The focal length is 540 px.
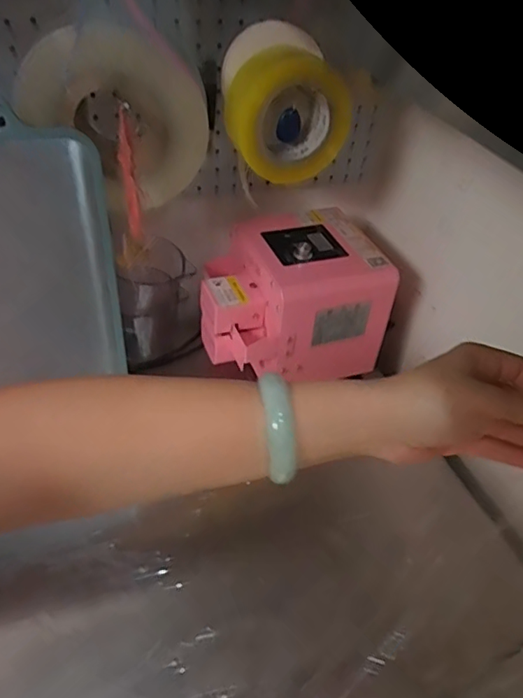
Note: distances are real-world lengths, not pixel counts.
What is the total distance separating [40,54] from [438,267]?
0.550m

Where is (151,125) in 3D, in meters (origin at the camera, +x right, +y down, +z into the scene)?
(-0.109, -0.221, 0.538)

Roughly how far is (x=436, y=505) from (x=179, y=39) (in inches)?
24.90

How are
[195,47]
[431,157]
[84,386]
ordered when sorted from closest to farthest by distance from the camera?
[84,386], [195,47], [431,157]

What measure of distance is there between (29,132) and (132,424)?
0.376 m

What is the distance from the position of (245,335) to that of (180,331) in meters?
0.131

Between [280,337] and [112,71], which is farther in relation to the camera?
[280,337]

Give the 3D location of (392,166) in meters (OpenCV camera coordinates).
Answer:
(0.199, -0.276, 0.822)

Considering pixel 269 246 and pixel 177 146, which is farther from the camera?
pixel 269 246

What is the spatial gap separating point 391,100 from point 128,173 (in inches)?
16.87

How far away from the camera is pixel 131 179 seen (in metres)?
0.529

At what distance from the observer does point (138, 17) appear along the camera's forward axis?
459mm

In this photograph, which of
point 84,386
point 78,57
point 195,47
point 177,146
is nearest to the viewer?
point 84,386

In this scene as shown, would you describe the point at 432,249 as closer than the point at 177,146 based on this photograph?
No

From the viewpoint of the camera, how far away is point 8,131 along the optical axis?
1.656 feet

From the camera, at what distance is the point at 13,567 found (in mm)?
567

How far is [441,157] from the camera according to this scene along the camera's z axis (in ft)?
2.373

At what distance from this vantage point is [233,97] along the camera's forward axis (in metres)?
0.548

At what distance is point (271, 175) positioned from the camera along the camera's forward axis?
1.965 ft

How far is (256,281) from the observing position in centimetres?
69.4

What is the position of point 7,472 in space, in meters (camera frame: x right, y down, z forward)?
(-0.118, 0.057, 0.251)

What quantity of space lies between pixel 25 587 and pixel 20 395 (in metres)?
0.409

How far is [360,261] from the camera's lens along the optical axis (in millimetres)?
693
